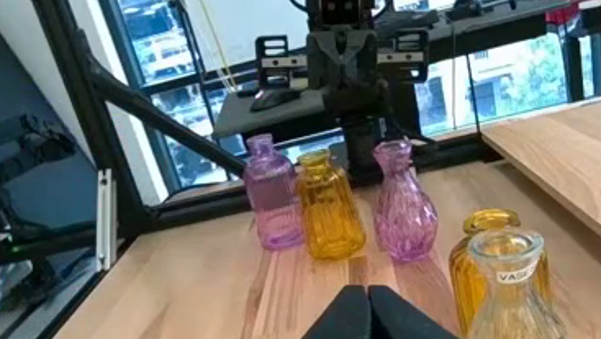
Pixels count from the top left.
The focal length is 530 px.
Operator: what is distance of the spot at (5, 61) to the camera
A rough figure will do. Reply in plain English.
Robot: I'd say 3.33 metres.
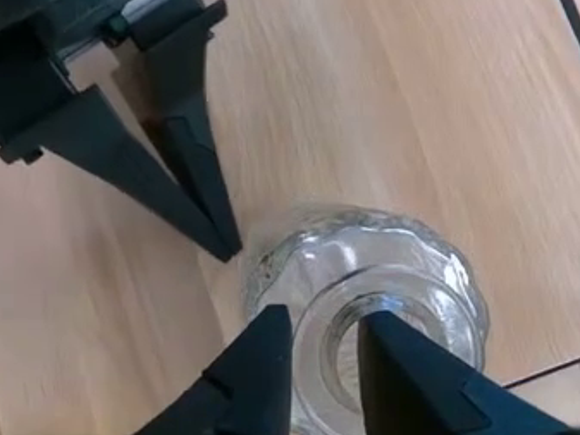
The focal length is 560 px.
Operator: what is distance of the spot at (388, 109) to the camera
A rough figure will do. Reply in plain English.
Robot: I'd say 0.25 metres.
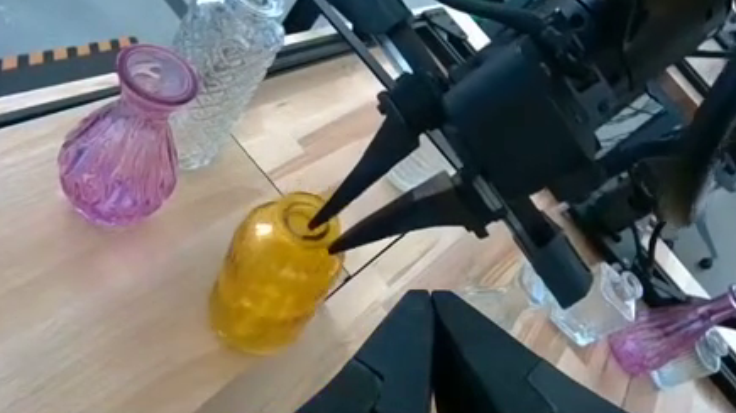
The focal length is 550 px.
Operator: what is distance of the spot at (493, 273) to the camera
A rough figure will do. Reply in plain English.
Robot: I'd say 0.58 metres.
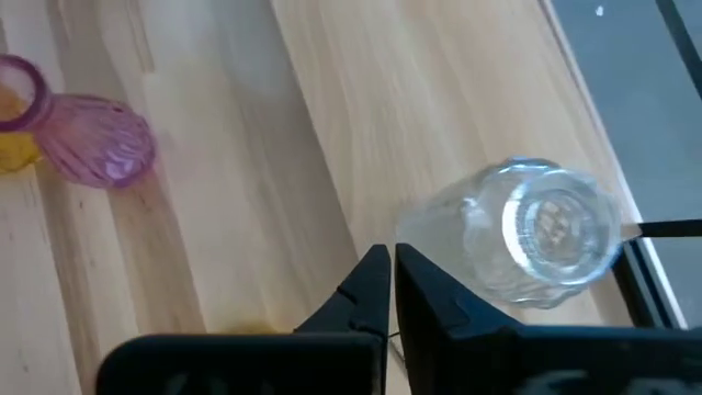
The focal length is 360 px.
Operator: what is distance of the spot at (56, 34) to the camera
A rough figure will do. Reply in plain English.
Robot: I'd say 0.28 metres.
